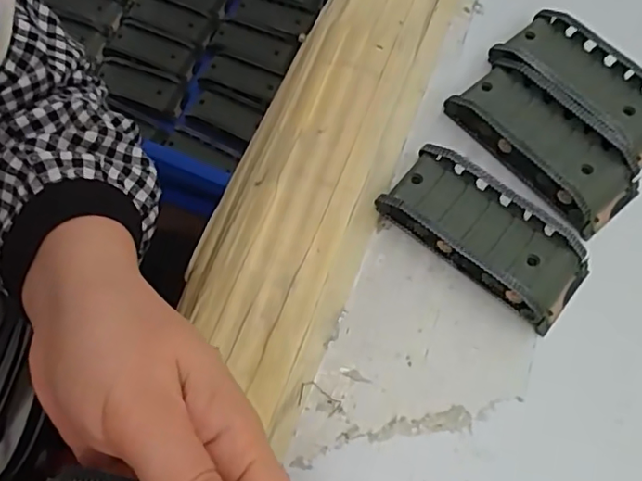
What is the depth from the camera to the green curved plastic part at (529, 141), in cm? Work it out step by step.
Edges: (476, 82), (619, 212)
Physical size across the view ≈ 9.9 cm
Size in pixels = √((619 − 476)² + (212 − 82)²) = 193 px
Focal length ≈ 550 px
Distance from the camera = focal length × physical size ÷ size in pixels = 550 × 9.9 ÷ 193 = 28.2 cm
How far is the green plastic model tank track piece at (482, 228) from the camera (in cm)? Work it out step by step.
Edges: (409, 169), (574, 294)
Physical size across the view ≈ 9.9 cm
Size in pixels = √((574 − 409)² + (294 − 169)²) = 207 px
Distance from the camera = focal length × physical size ÷ size in pixels = 550 × 9.9 ÷ 207 = 26.3 cm
